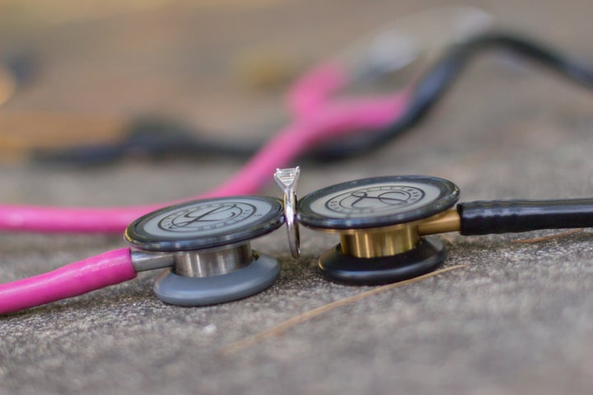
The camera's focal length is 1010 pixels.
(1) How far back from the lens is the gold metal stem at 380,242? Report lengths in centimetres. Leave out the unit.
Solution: 27.1
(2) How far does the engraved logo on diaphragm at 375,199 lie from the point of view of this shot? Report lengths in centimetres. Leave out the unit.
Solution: 27.5
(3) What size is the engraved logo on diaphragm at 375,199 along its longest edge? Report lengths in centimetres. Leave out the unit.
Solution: 2.7
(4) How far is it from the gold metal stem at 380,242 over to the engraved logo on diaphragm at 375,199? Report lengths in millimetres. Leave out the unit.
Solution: 12
